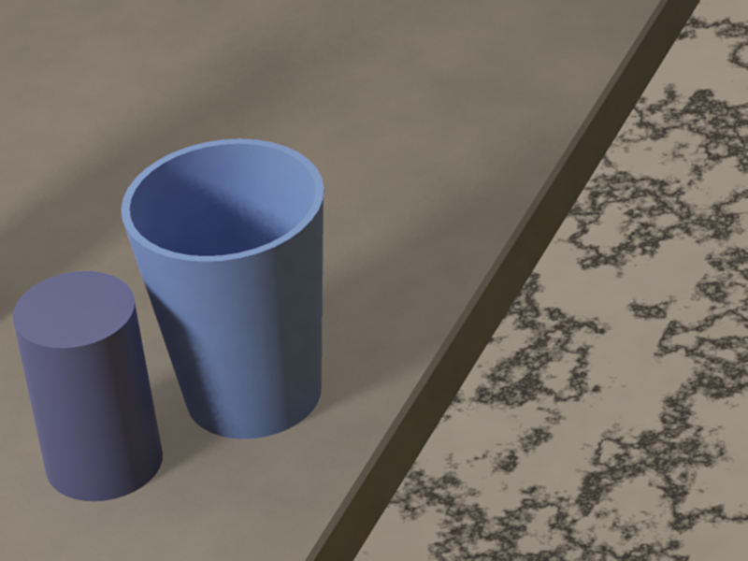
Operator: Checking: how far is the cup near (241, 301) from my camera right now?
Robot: about 1.21 m
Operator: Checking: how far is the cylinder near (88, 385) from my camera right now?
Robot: about 1.21 m
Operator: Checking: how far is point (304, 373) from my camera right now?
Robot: about 1.25 m
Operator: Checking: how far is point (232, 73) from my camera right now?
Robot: about 1.46 m
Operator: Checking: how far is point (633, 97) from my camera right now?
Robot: about 1.45 m
